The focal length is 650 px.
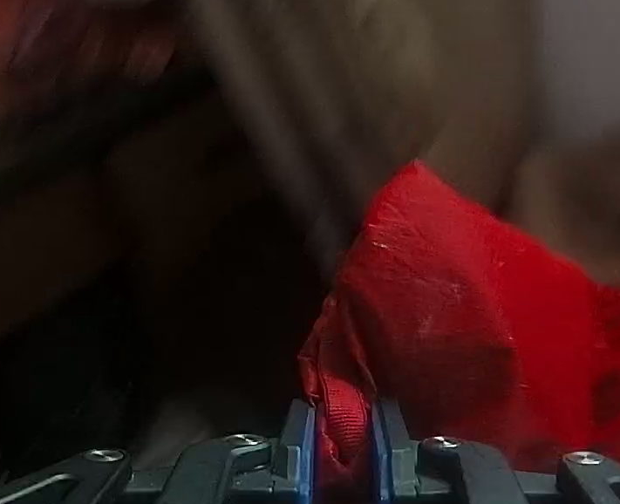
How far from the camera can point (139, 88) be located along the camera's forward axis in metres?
0.844

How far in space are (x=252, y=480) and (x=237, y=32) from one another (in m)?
0.728

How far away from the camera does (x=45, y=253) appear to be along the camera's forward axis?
0.771 meters

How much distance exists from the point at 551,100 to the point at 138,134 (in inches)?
19.78

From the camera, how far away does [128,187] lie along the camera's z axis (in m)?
0.794

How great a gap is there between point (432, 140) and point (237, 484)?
0.562 meters

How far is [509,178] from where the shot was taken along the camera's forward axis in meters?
0.664

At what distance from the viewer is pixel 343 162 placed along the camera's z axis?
0.704m

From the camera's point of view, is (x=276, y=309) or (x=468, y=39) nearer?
(x=468, y=39)

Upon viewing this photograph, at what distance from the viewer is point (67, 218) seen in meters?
0.779

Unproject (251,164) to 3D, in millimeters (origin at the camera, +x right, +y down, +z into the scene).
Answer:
(-79, -118, 870)

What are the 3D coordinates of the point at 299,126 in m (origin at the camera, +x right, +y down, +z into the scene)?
(-0.013, -0.151, 0.770)

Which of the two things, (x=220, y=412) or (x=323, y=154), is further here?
(x=220, y=412)

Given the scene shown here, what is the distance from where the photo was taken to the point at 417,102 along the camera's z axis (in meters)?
0.611

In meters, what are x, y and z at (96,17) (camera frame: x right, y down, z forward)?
(-0.300, -0.324, 0.831)

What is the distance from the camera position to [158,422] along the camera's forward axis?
0.987 metres

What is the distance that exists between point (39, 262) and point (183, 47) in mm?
358

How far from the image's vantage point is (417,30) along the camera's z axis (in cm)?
60.6

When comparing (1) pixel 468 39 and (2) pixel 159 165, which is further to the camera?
(2) pixel 159 165

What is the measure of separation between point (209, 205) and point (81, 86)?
0.833 feet

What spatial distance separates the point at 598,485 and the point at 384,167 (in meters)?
0.593
